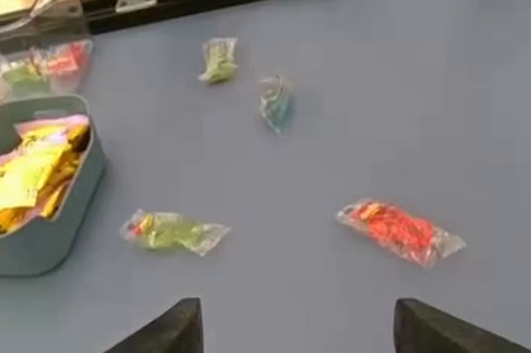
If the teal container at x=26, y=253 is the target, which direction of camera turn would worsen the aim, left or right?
right
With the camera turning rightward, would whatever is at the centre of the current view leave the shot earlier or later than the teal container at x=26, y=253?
later
